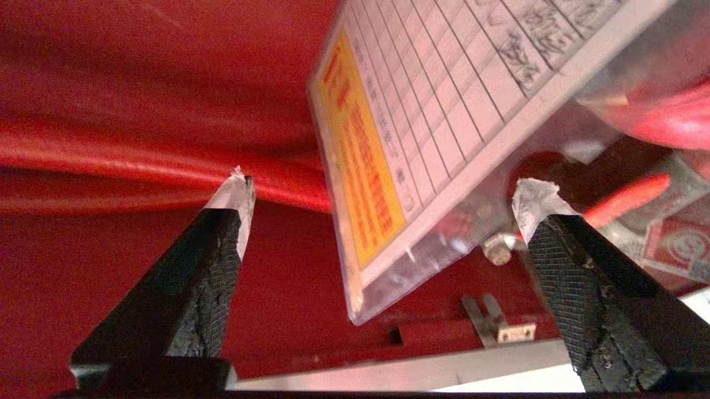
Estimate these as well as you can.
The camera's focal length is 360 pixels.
Along the viewing direction, how far away is the surface at (113, 210), in cm? Just the number.
22

Along the viewing direction, how far away is the surface at (47, 375), in cm? Just the number.
16

Along the viewing direction, how far away is the surface at (431, 297), in cm? Just the number.
31

